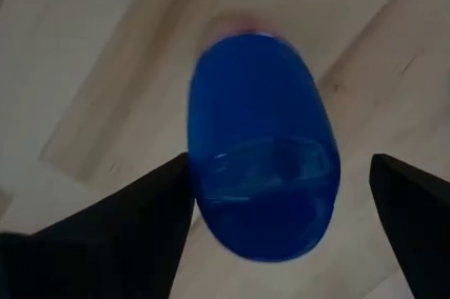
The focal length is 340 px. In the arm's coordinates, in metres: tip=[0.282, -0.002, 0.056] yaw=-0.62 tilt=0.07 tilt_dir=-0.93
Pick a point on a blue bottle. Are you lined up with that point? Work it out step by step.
Blue bottle: at (263, 160)
Spot straight below the gripper: (290, 172)
Offset right in the image ≈ -0.010 m
Offset up in the image ≈ 0.014 m
Image right, in the arm's axes = (cos(yaw), sin(yaw)) = (cos(-0.62), sin(-0.62)) = (0.814, -0.581)
Image up, in the arm's axes = (-sin(yaw), cos(yaw)) = (0.581, 0.814)
Move = offset right × image right + offset up × image up = -0.010 × (0.814, -0.581) + 0.014 × (0.581, 0.814) = (0.000, 0.017) m
New position = tip + move = (0.282, -0.002) + (0.000, 0.017) = (0.282, 0.015) m
Length of the move = √(0.000² + 0.017²) = 0.017 m
Lined up (within 0.02 m)? 0.017 < 0.02, so yes
